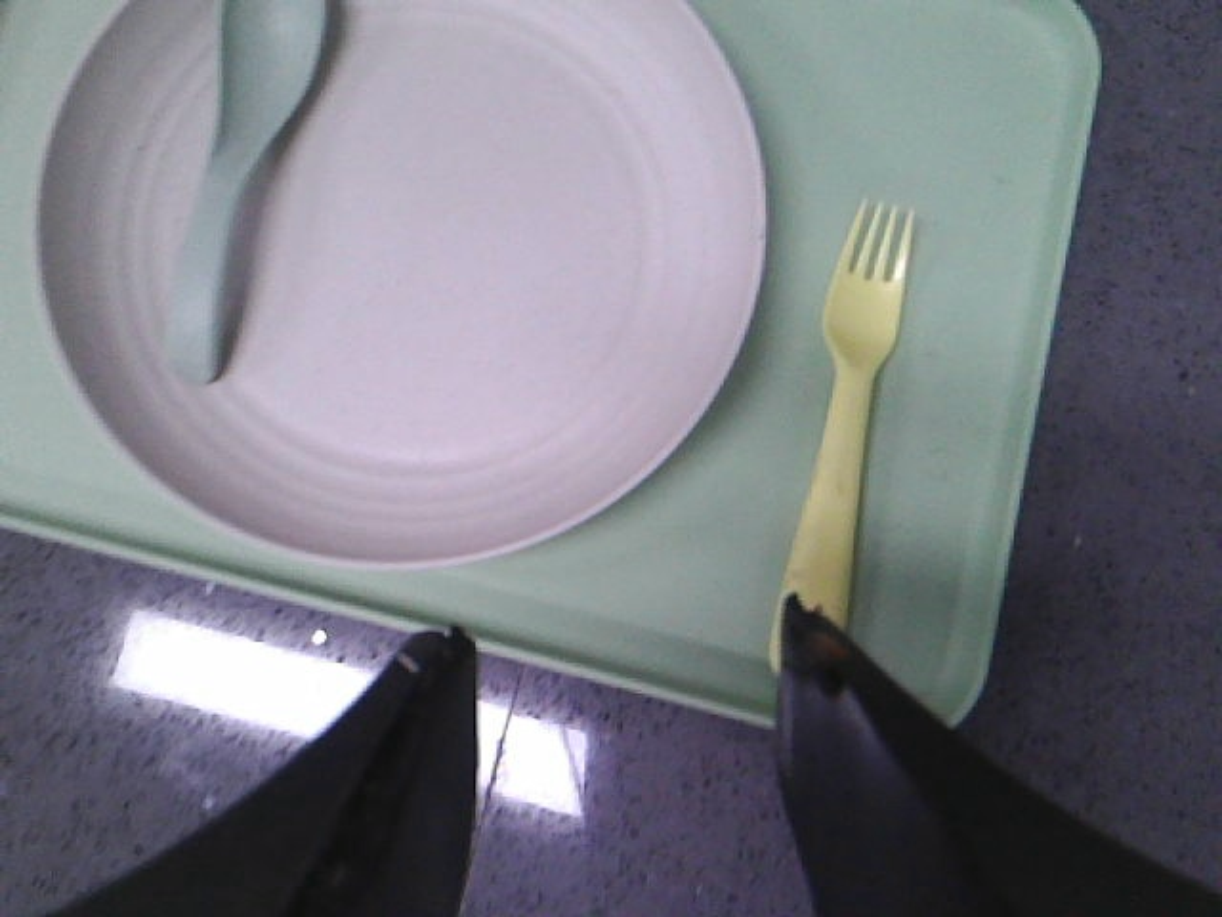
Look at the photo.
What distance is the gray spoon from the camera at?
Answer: 12.8 inches
